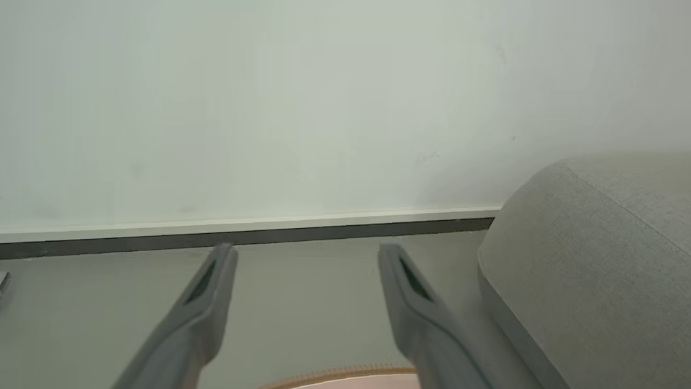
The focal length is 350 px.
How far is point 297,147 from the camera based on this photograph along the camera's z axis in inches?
26.63

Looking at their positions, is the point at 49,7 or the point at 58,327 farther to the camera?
the point at 58,327

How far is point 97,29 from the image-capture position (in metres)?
0.479

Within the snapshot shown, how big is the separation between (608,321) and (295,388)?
1.256 ft

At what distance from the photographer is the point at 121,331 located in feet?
1.750

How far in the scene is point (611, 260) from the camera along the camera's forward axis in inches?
17.89

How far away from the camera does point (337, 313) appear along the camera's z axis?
65.4 cm

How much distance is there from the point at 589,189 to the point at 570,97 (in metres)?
0.368

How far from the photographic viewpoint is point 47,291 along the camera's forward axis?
56.6cm

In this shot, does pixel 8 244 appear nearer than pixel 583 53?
Yes

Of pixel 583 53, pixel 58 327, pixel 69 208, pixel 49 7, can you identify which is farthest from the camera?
pixel 583 53

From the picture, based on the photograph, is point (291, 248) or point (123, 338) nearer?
point (123, 338)

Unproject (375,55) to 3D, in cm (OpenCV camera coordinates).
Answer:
(4.7, -23.2, 62.7)

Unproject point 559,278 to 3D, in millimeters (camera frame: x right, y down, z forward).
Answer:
(292, 116, 510)

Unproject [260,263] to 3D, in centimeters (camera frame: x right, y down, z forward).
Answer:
(-18.0, 14.5, 72.6)

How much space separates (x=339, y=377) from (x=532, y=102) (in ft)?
2.195

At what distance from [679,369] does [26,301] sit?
927 millimetres

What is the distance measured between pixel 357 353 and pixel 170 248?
1.436ft

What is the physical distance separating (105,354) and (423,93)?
2.327 ft

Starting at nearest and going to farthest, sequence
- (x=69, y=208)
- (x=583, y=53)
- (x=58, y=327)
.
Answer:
(x=58, y=327)
(x=69, y=208)
(x=583, y=53)

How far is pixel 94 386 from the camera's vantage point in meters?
0.453

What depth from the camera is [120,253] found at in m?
0.672

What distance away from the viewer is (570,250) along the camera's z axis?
19.76 inches
